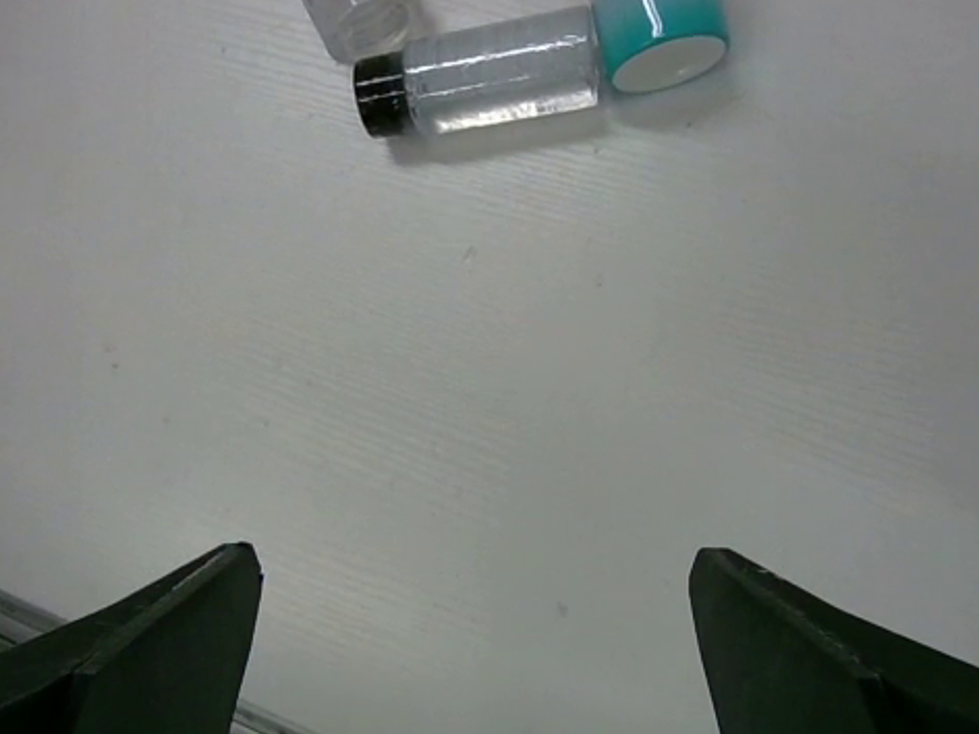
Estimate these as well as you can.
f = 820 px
### which way to slide the black cap located at (378, 77) so it lines up with the gripper, left or right in the photo?
right

### left or right: the bottle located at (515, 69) position relative to gripper in the image?
right

